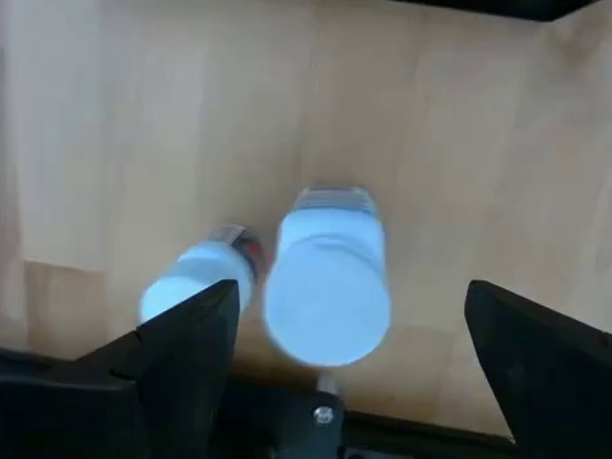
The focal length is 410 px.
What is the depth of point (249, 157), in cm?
19.9
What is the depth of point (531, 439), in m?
0.08
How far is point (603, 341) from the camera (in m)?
0.07
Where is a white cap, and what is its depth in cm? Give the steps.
Location: (328, 311)
Edges: (264, 301), (389, 301)
Apparent size = 389 - 264 = 125 px
Actual size ≈ 3.7 cm
Depth = focal length × actual size / apparent size = 410 × 3.7 / 125 = 12.1 cm
